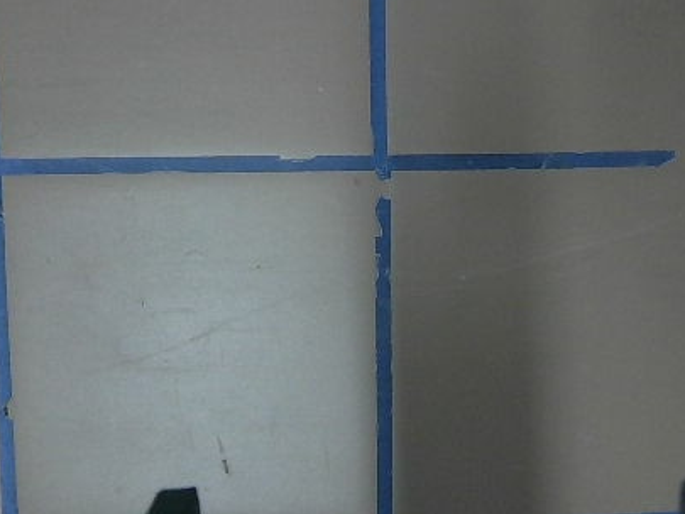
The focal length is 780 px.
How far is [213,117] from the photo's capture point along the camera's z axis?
487 mm

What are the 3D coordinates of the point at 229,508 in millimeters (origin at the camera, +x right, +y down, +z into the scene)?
(-74, 164, 526)

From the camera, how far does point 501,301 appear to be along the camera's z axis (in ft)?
1.65

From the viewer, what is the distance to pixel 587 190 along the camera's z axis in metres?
0.49

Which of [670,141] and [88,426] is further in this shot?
[88,426]

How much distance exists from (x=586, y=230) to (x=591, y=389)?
105 mm

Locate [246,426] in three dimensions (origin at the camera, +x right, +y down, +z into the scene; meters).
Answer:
(-0.062, 0.110, 0.517)

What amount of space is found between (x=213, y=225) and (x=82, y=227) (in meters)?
0.08

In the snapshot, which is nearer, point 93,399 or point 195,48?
point 195,48

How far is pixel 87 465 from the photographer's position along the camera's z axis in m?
0.52

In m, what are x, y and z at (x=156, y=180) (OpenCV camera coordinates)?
(-0.116, -0.048, 0.494)

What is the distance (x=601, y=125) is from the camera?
485mm

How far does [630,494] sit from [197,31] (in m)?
0.41

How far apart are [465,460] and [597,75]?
26.3cm

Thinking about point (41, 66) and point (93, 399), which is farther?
point (93, 399)

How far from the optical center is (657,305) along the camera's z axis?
50.2 cm

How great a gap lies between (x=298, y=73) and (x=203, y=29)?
0.06 metres

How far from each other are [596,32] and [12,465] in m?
0.46

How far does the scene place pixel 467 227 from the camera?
49.6 centimetres

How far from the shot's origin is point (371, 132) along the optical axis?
487mm

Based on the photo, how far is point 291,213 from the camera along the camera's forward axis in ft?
1.63
